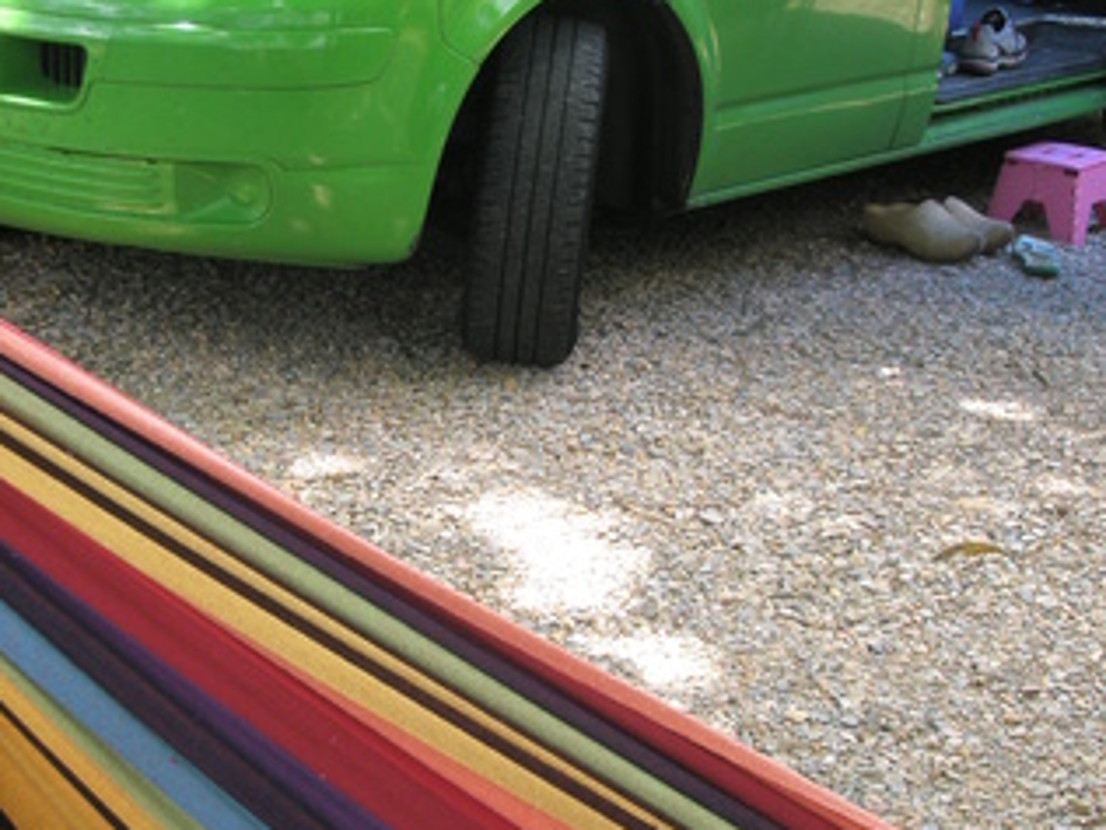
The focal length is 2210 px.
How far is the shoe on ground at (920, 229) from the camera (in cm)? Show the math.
Edge pixels: (864, 233), (976, 233)
Physical size ≈ 27.0 cm
Size in the image = 976 - 864 = 112 px
Depth = focal length * physical size / size in the image = 2210 * 27.0 / 112 = 532.8 cm
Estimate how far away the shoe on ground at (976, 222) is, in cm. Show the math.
Edge pixels: (943, 204), (1013, 237)
Physical size ≈ 19.1 cm
Size in the image = sqrt((1013 - 943)^2 + (237 - 204)^2) = 77 px
Depth = focal length * physical size / size in the image = 2210 * 19.1 / 77 = 548.2 cm
